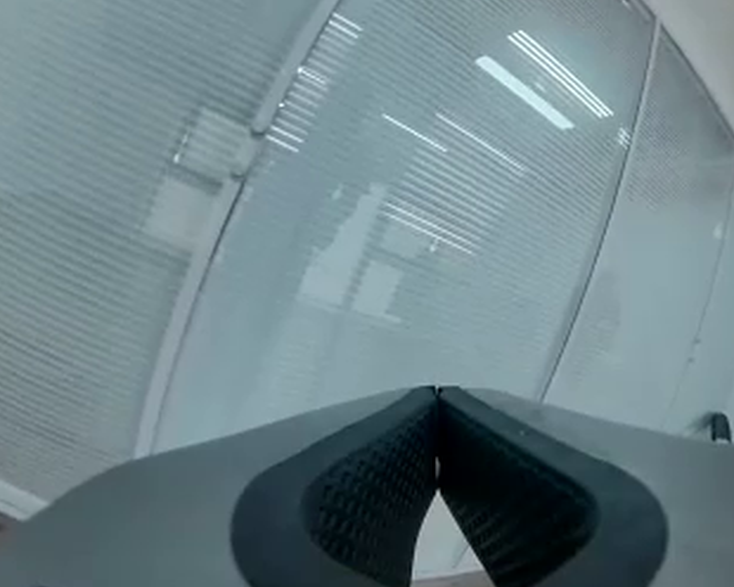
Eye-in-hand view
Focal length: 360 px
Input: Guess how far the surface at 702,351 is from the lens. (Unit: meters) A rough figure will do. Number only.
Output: 1.42
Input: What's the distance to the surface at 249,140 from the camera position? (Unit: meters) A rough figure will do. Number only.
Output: 0.66
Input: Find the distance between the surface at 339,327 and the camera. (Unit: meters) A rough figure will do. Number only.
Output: 0.82
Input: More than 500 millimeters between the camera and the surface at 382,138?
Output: Yes
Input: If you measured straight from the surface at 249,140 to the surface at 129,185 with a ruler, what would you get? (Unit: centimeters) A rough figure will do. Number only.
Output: 25
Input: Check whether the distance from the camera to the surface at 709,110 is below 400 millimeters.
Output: No
